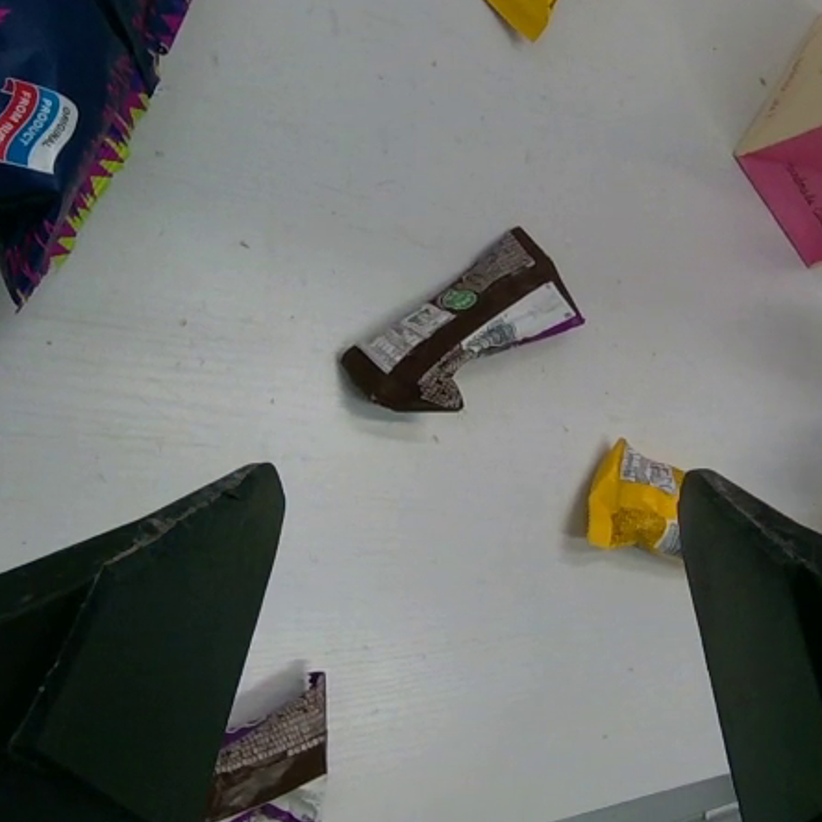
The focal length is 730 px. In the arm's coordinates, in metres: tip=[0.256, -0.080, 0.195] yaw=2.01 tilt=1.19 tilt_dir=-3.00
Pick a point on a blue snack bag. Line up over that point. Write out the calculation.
Blue snack bag: pixel (45, 41)
Spot straight below the gripper: (227, 513)
Error right in the image: about -0.084 m
Error up in the image: about 0.137 m
Image right, in the arm's axes = (cos(yaw), sin(yaw)) = (cos(2.01), sin(2.01)) = (-0.425, 0.905)
Image up, in the arm's axes = (-sin(yaw), cos(yaw)) = (-0.905, -0.425)
Move = error right * image right + error up * image up = -0.084 * (-0.425, 0.905) + 0.137 * (-0.905, -0.425) = (-0.088, -0.134) m
New position = tip + move = (0.256, -0.080) + (-0.088, -0.134) = (0.168, -0.214) m
Distance to move = sqrt((-0.088)^2 + (-0.134)^2) = 0.160 m
Lined up before the move (within 0.02 m)? 0.160 >= 0.02, so no
